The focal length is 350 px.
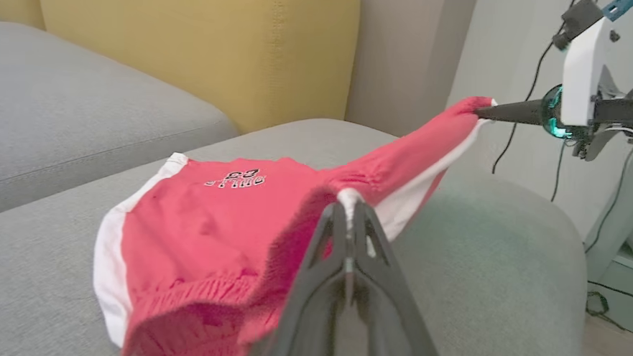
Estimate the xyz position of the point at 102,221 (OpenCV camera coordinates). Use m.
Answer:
(-0.191, 0.039, 0.328)

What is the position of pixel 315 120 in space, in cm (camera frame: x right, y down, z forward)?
(0.0, -10.7, 66.8)

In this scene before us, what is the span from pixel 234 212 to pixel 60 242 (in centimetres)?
14.1

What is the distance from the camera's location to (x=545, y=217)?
460 mm

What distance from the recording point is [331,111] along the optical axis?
2.919 ft

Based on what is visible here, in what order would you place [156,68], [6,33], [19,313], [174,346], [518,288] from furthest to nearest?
1. [6,33]
2. [156,68]
3. [518,288]
4. [19,313]
5. [174,346]

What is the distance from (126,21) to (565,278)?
1.092 metres

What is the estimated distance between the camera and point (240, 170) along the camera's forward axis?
40.1 cm

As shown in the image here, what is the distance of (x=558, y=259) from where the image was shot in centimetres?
38.4

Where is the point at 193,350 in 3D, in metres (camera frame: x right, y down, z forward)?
(-0.070, 0.099, 0.204)

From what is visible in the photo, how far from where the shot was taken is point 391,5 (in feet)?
2.699

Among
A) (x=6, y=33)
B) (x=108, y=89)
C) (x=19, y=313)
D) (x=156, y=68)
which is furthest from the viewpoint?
(x=6, y=33)

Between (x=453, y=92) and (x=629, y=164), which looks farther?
(x=453, y=92)

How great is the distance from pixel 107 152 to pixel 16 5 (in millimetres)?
1270

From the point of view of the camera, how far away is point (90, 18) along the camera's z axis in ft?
3.492

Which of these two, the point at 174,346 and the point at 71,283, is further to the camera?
the point at 71,283

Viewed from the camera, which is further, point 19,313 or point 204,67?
point 204,67

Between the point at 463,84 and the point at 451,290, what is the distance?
34.11 inches

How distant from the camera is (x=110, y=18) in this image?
996mm

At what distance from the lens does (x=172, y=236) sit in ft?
0.916

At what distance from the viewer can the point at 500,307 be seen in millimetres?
297

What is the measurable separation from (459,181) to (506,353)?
0.868 ft

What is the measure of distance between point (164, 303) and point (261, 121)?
0.599 metres
